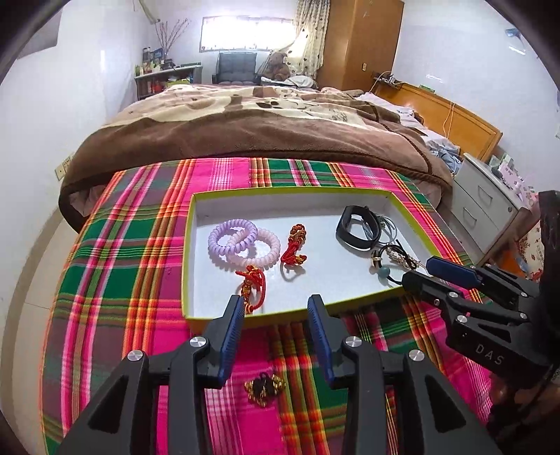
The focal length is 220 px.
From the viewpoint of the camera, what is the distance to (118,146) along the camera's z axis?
19.42 inches

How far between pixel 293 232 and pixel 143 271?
166mm

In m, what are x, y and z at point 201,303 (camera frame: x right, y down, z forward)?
(-0.067, 0.051, 0.176)

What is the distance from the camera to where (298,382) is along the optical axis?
0.464 feet

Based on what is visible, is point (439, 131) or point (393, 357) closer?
point (393, 357)

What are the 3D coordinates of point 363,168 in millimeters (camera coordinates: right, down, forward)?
(178, -157, 399)

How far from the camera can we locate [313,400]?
0.432 ft

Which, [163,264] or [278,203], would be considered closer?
[163,264]

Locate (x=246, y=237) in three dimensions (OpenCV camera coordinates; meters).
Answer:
(-0.029, -0.007, 0.206)

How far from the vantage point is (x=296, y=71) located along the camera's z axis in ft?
6.683

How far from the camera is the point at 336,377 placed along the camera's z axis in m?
0.063

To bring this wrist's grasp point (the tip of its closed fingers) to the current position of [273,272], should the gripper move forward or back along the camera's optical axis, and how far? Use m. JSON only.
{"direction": "forward", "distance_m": 0.077}

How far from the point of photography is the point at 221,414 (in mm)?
117

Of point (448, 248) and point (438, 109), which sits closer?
point (448, 248)

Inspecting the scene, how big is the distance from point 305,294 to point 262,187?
0.436ft

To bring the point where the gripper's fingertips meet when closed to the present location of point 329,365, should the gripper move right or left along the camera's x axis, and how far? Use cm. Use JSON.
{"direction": "right", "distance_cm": 1.9}

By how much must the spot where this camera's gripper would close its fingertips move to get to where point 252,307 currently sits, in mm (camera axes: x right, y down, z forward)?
(-21, 19, 48)

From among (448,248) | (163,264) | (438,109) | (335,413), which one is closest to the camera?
(335,413)

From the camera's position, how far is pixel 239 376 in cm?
14.0

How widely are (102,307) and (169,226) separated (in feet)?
0.408

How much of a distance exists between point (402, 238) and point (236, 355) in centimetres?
25.7

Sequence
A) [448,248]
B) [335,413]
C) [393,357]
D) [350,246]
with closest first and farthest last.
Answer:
[393,357]
[335,413]
[350,246]
[448,248]

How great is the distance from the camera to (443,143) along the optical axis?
91.9cm

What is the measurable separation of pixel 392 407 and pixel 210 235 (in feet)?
0.804

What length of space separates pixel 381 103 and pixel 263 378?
1.985m

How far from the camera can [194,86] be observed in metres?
1.270

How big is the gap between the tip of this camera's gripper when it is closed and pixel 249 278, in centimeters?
5.9
